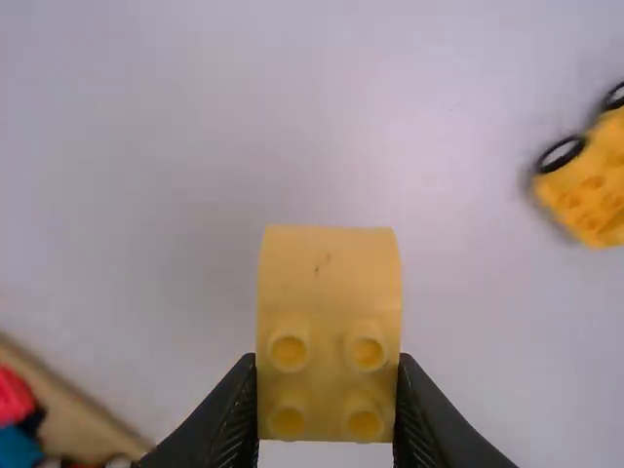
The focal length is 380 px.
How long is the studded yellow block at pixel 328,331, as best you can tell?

0.05m

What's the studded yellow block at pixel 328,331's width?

0.03m

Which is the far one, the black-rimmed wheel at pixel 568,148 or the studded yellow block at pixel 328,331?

the black-rimmed wheel

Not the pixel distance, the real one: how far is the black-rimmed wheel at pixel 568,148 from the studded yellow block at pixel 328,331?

0.20m

